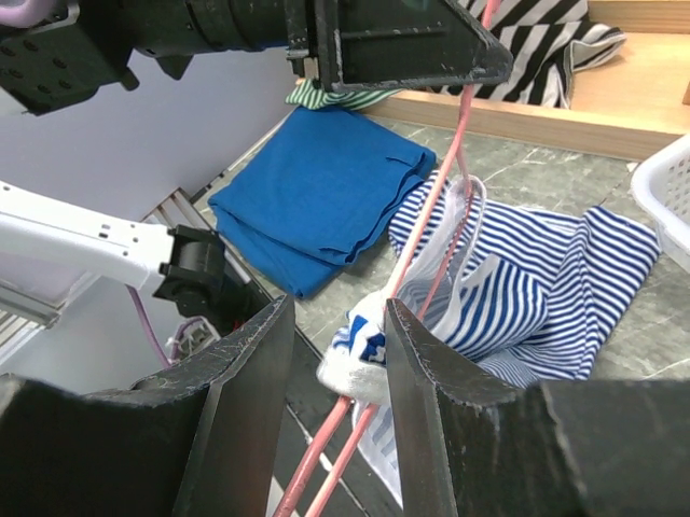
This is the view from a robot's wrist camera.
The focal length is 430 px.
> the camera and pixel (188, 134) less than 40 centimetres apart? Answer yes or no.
No
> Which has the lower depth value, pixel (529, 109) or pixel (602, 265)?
Pixel (602, 265)
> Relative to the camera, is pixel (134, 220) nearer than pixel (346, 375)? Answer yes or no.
No
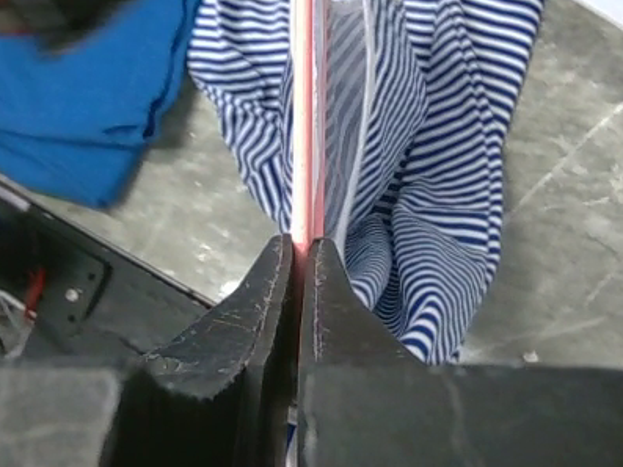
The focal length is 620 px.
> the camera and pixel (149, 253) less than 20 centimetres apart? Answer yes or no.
No
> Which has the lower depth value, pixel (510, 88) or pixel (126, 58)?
Pixel (510, 88)
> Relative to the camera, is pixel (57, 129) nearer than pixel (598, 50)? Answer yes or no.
No
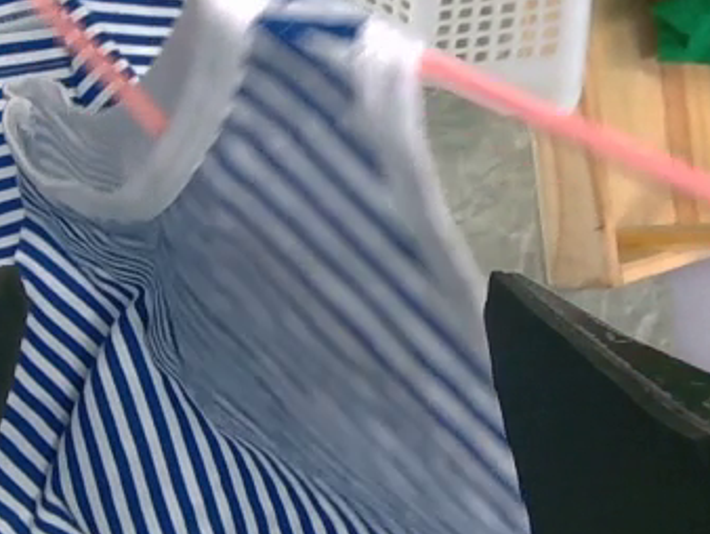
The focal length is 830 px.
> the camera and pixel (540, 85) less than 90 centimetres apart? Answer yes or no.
Yes
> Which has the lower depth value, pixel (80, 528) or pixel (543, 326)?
Pixel (543, 326)
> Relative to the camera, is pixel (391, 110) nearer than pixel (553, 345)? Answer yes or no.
No
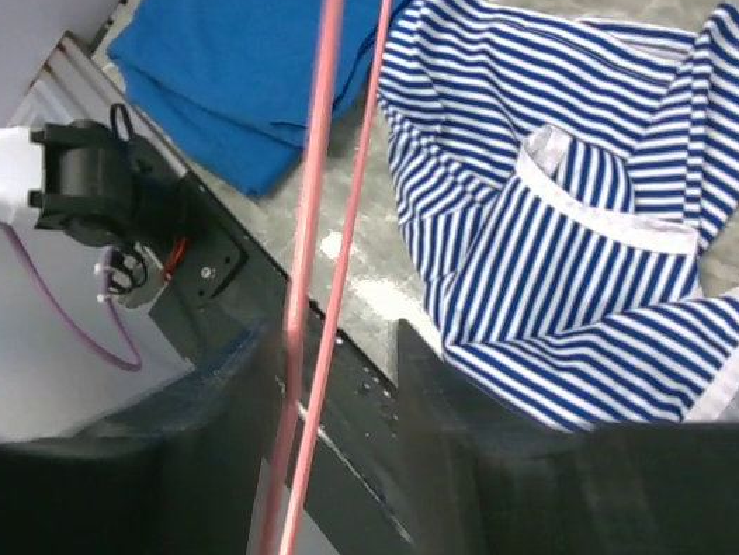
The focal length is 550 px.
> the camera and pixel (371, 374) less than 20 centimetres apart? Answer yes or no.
No
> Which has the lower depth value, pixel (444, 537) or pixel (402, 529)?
Pixel (444, 537)
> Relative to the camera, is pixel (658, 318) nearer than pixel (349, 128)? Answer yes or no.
Yes
